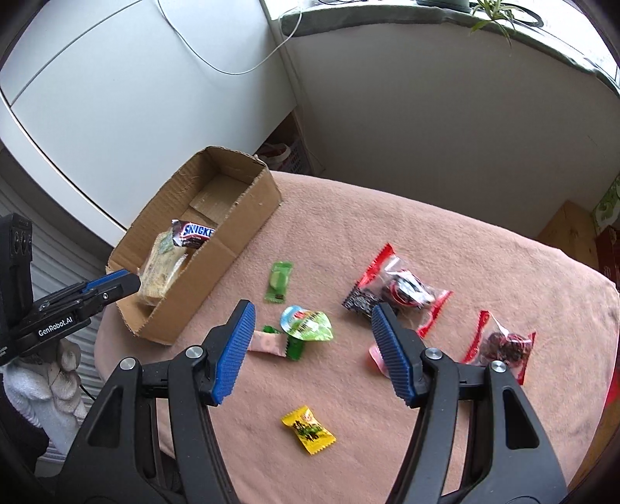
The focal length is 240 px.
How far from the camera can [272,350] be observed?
21.5cm

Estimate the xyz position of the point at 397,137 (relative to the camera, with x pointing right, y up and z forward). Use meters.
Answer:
(0.261, 0.324, 0.639)

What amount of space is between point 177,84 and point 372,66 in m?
0.458

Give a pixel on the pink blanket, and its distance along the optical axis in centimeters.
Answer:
[387,217], 26.3 centimeters

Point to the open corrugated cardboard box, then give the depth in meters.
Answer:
[248,229], 0.278 meters

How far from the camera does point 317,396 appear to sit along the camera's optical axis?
0.625ft

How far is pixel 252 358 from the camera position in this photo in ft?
0.730

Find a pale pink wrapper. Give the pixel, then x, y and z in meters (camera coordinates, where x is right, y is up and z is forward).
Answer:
[267, 343], at (-0.043, -0.097, 0.219)

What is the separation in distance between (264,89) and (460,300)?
0.656 meters

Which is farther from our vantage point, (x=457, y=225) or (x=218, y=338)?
(x=457, y=225)

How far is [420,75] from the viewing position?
0.426m

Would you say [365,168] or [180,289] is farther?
[365,168]

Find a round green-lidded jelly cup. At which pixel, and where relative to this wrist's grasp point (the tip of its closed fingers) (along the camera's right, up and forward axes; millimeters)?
(308, 324), offset (-4, -36, 81)

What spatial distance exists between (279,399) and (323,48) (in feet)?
2.365

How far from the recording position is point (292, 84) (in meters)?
0.625

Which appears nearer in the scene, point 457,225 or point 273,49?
point 457,225

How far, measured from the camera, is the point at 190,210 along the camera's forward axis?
35.3 centimetres

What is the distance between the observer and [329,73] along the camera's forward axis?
539 mm

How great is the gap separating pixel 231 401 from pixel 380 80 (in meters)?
0.708

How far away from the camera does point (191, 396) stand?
2.08 inches

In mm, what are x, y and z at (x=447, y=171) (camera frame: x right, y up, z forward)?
(433, 232, 647)
